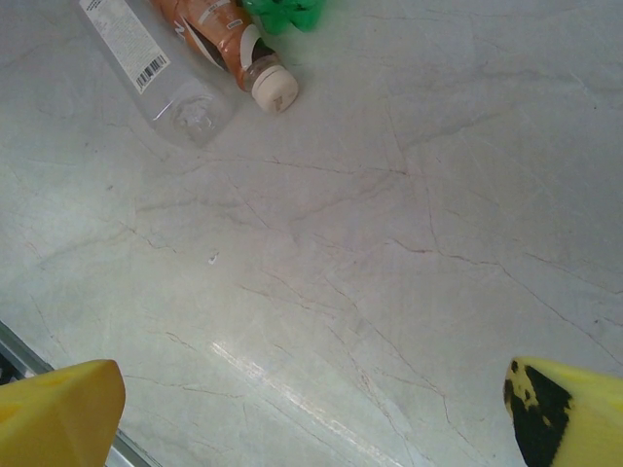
Checking: how far is the surface at 216,421 from my camera right now? 11.1 inches
Camera-to-surface at 293,363 range? 10.5 inches
Tell me the depth offset from the surface at 157,307 to the surface at 24,214. 3.1 inches
camera to the surface at 601,332 distance pls 8.1 inches
